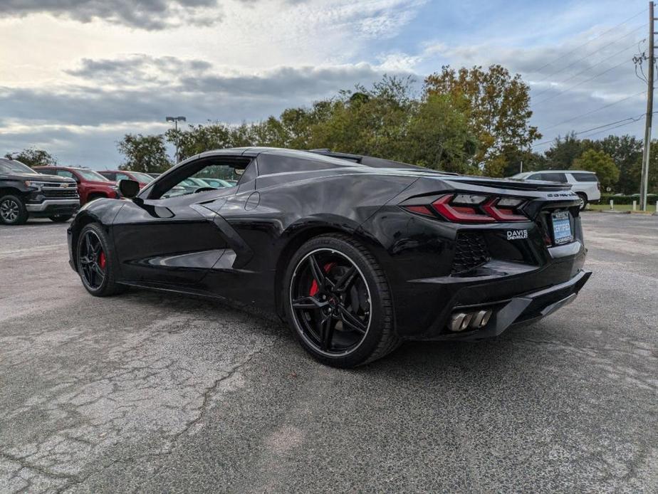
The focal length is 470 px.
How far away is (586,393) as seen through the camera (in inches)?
96.4

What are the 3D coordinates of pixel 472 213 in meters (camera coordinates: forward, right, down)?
(2.38, 0.73, -0.17)

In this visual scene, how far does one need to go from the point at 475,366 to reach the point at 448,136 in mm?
23533

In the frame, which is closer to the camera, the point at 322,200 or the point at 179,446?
the point at 179,446

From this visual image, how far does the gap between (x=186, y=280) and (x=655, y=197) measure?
5239 centimetres

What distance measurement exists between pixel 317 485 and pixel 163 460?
0.64m

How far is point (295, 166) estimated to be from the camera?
3.21 metres

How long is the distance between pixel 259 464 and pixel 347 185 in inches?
60.3

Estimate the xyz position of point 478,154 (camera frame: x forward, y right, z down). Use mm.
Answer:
(34312, 10903, -6740)

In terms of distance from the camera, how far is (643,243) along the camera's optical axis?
9.10 meters

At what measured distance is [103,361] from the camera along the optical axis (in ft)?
9.44

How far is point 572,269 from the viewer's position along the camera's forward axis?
9.36 feet

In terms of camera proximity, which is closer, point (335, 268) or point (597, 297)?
point (335, 268)

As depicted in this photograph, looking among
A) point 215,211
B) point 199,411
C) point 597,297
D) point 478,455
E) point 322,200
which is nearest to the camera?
point 478,455

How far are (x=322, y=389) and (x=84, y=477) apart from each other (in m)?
1.16

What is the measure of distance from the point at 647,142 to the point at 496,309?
29910 mm

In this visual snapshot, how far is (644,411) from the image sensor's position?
2.27 meters

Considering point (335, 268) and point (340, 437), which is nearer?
point (340, 437)

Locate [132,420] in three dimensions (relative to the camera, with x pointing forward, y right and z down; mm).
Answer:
(2188, -914, 808)

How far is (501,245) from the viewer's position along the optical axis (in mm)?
2418

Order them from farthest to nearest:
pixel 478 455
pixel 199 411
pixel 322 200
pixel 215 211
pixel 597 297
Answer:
1. pixel 597 297
2. pixel 215 211
3. pixel 322 200
4. pixel 199 411
5. pixel 478 455

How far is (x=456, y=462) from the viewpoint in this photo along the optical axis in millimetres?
1870

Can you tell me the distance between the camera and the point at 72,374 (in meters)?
2.69
